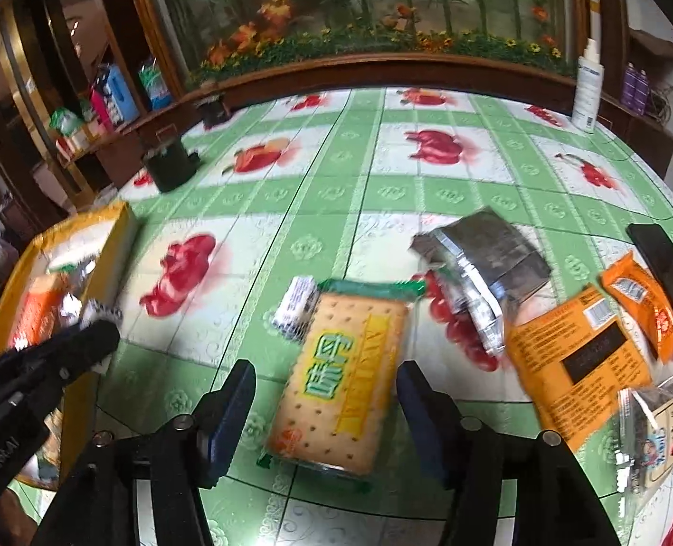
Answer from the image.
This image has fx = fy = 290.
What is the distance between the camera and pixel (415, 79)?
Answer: Pixel (415, 79) sits 91.8 centimetres from the camera.
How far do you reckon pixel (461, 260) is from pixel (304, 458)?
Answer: The distance from pixel (461, 260) to pixel (304, 458) is 11.5 centimetres.
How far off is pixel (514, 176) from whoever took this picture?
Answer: The distance from the camera to pixel (514, 176) is 23.7 centimetres.
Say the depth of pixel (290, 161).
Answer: The distance from the camera to pixel (290, 161) is 30.3 centimetres.
